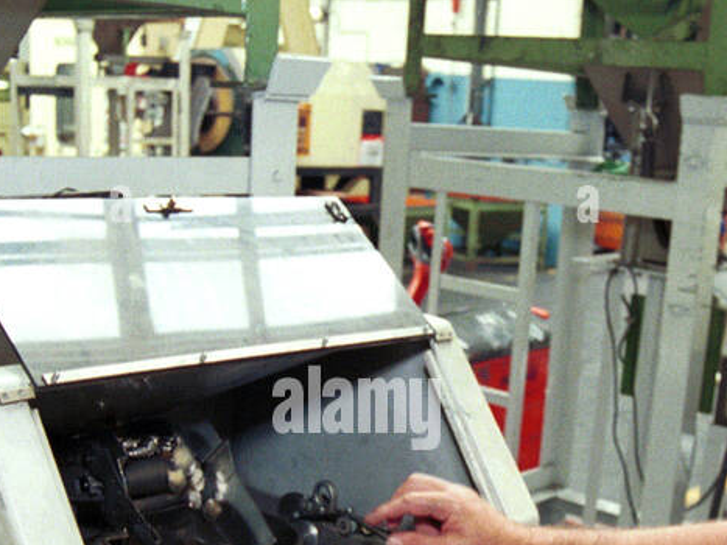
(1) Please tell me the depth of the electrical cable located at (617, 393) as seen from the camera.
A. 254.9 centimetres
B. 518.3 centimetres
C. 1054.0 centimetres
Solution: A
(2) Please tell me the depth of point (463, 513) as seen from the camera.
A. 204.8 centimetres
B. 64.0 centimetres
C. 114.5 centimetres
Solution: C
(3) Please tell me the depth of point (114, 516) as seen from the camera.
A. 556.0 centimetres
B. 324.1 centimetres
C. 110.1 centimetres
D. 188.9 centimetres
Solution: C
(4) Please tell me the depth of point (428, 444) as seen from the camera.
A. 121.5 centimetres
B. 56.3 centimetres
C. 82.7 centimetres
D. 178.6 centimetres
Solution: A
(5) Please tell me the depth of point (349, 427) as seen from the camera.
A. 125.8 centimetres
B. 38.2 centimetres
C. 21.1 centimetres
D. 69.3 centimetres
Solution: A
